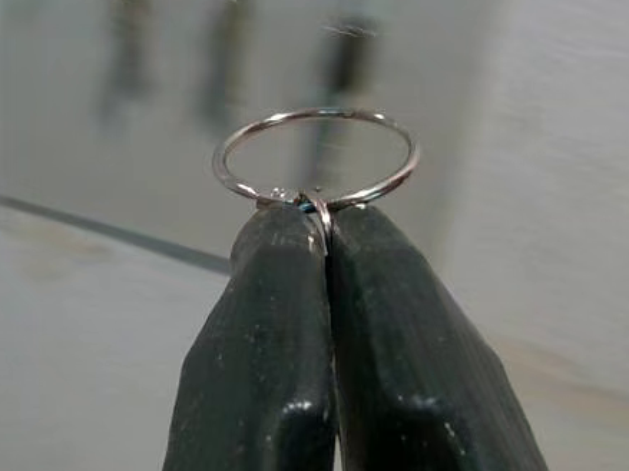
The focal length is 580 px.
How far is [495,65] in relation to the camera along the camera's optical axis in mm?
271

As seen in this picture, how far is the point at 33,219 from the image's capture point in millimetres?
386

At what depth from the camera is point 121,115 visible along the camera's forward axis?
334mm

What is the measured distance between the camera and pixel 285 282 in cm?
7.1

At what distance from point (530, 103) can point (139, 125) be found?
212 millimetres

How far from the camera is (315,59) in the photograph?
28.8cm

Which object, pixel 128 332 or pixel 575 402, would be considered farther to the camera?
pixel 128 332

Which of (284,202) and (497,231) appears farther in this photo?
(497,231)

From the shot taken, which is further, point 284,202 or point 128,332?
point 128,332

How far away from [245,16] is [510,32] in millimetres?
129

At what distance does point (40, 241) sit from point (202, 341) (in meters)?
0.37

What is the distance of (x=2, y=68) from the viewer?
1.164ft

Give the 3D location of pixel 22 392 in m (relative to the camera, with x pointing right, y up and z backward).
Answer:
(-0.228, -0.123, -0.442)

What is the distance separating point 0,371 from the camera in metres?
0.44

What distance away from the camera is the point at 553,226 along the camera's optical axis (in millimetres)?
288

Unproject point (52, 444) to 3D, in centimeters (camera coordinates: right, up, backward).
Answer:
(-20.5, -16.3, -44.8)

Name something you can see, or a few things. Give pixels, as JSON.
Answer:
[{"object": "thin silver key ring", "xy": [314, 156]}]

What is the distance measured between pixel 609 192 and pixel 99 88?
0.28 m
